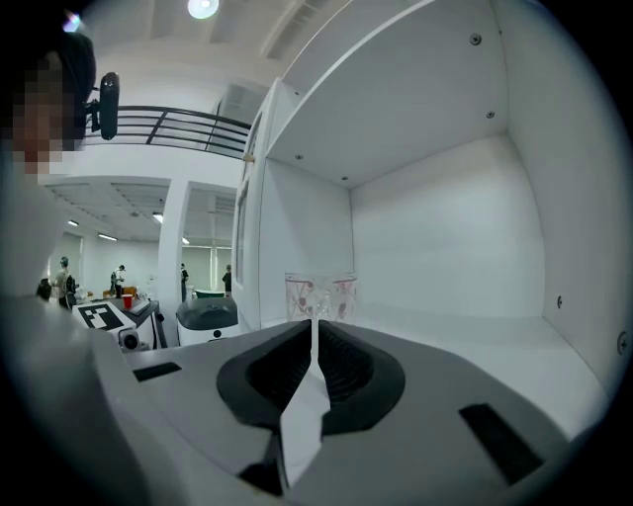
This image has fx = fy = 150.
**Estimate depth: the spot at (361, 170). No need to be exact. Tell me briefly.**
Around 0.3 m.

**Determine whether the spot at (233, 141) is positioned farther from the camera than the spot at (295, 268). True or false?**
true

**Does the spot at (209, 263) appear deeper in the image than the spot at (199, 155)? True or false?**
true

